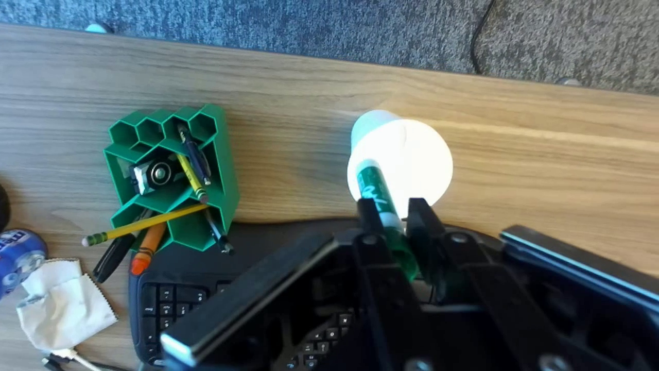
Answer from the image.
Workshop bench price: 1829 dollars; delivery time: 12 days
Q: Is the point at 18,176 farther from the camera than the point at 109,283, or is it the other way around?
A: the point at 109,283
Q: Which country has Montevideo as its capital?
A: Montevideo is the capital of Uruguay.
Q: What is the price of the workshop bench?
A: The workshop bench costs 1829 dollars.
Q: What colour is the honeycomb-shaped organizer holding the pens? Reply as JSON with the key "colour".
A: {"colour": "green"}
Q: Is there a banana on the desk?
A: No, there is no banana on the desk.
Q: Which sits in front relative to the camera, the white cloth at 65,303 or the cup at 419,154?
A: the cup
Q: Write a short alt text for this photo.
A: A robot gripper holds a slim object above a round container on a wooden desk, near a keyboard and a desk organizer.
